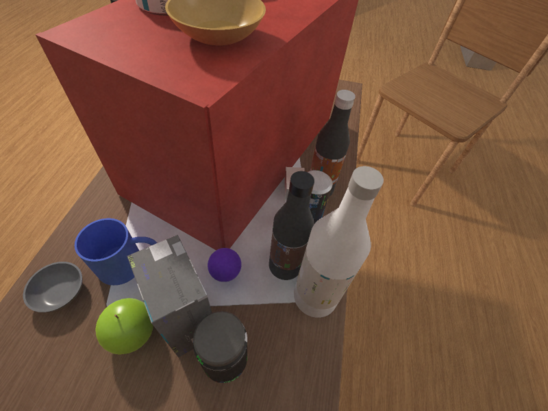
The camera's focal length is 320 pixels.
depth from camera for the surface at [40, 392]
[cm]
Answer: about 44.1 centimetres
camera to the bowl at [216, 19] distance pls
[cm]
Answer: about 44.5 centimetres
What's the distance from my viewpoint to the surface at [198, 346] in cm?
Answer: about 37.7 centimetres
